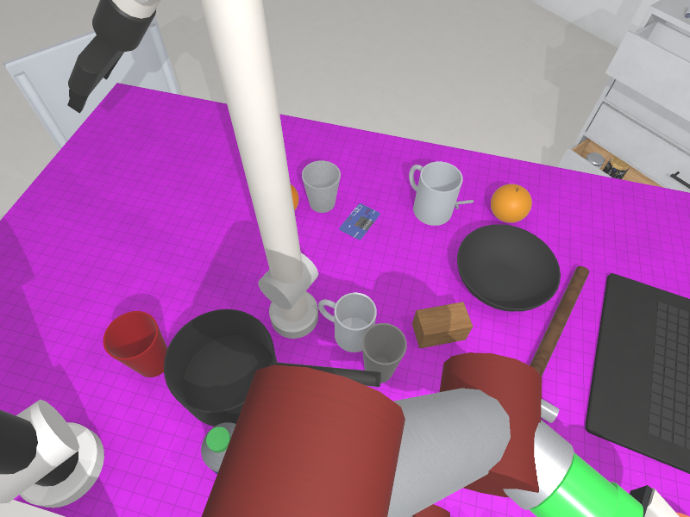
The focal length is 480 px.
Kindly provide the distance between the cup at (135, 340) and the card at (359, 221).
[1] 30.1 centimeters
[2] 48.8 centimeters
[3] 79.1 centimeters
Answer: [2] 48.8 centimeters
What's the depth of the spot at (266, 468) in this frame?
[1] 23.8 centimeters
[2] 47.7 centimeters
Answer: [1] 23.8 centimeters
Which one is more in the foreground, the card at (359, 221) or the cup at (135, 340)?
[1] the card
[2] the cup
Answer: [2] the cup
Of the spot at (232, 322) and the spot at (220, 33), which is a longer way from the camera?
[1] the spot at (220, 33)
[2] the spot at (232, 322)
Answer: [2] the spot at (232, 322)
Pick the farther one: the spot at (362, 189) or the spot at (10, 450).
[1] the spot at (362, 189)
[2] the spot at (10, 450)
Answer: [1] the spot at (362, 189)
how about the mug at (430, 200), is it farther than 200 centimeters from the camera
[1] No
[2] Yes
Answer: [1] No
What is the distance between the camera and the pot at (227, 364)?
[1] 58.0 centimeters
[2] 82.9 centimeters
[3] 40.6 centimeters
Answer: [2] 82.9 centimeters
